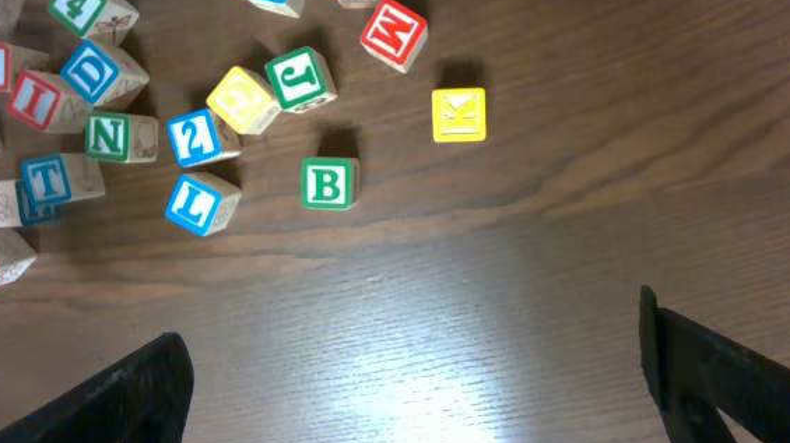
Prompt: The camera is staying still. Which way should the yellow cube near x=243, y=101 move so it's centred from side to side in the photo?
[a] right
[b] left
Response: a

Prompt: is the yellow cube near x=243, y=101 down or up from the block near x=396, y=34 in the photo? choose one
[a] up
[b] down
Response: b

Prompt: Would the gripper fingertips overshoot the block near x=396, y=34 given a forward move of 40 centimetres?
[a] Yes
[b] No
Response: a

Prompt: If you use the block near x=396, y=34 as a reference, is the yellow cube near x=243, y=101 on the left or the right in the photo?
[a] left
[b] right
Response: a

